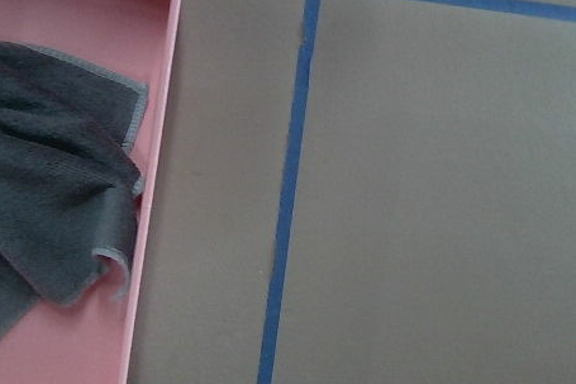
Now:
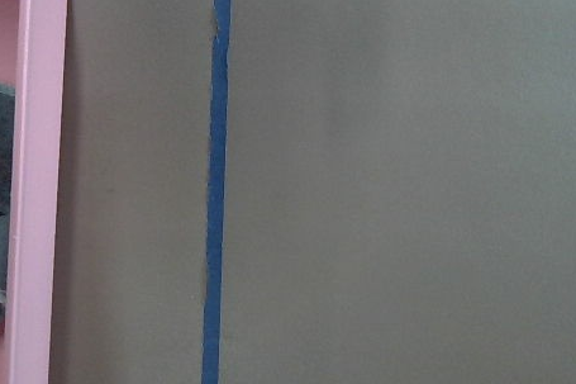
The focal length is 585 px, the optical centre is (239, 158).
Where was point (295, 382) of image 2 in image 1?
[344, 354]
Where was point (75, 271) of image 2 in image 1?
[162, 241]
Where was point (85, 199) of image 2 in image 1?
[176, 179]
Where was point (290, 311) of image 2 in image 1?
[345, 292]
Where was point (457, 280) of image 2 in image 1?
[493, 278]
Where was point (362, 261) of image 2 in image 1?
[412, 254]
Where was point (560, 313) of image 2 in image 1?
out of view
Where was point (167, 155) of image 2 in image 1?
[251, 146]
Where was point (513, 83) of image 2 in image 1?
[557, 108]
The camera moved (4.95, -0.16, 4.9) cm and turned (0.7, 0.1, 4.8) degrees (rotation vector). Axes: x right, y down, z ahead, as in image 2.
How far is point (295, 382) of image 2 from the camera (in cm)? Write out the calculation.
Same point in image 1: (344, 354)
Lens distortion: small
Corrected for the turn = (344, 354) rotated by (-0.7, -0.1, -4.8) degrees = (360, 352)
Disparity in x = 360 - 295 = 65 px
Pixels from centre = 360 - 239 = 121 px
Depth = (focal length * move right - pixels from centre * move ahead) / disparity = (585 * 4.95 - 121 * 4.9) / 65 = (2895.75 - 592.9) / 65 = 2302.85 / 65 = 35.4 cm
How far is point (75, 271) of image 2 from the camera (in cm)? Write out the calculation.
Same point in image 1: (162, 241)
Lens distortion: small
Corrected for the turn = (162, 241) rotated by (-0.7, -0.1, -4.8) degrees = (168, 255)
Disparity in x = 168 - 75 = 93 px
Pixels from centre = 168 - 239 = -71 px
Depth = (focal length * move right - pixels from centre * move ahead) / disparity = (585 * 4.95 - (-71) * 4.9) / 93 = (2895.75 - (-347.9)) / 93 = 3243.65 / 93 = 34.9 cm
